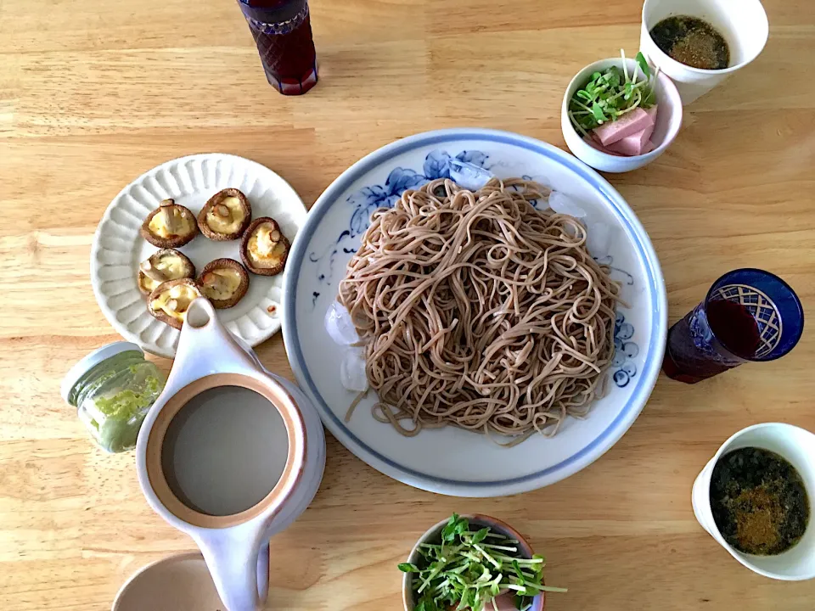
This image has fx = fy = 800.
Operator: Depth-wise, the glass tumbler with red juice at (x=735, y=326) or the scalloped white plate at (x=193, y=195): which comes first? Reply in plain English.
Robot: The glass tumbler with red juice is the nearer one.
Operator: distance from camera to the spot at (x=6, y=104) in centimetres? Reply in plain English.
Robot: 77.7cm or so.
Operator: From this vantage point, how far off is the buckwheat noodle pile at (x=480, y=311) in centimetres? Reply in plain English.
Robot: Approximately 68.3cm.
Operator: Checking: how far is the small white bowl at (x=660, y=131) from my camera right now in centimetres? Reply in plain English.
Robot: 70.3cm, roughly.
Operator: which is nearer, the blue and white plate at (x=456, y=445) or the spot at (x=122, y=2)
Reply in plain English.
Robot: The blue and white plate at (x=456, y=445), by the look of it.
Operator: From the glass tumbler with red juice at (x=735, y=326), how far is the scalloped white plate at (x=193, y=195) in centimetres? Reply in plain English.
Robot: About 48.6cm apart.
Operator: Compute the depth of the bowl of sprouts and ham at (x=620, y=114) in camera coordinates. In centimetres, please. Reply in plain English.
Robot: Depth: 68.5cm.
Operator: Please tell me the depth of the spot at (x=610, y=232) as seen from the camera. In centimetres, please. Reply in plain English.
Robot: Maybe 68.1cm.
